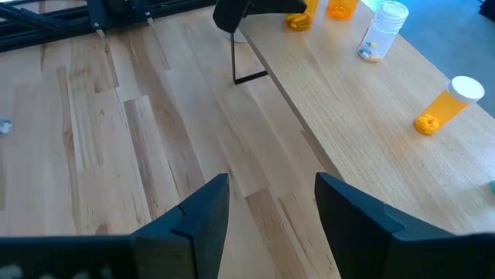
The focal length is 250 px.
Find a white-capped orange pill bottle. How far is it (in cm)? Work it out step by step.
Position in the image: (462, 92)
Endpoints: (439, 95), (455, 115)
Span in the image = √((455 - 439)² + (115 - 95)²) = 26 px
True span ≈ 2.3 cm
Depth = focal length × true span / span in the image = 250 × 2.3 / 26 = 22.1 cm
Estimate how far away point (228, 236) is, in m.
0.341
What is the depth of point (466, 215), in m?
0.219
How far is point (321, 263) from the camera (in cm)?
33.0
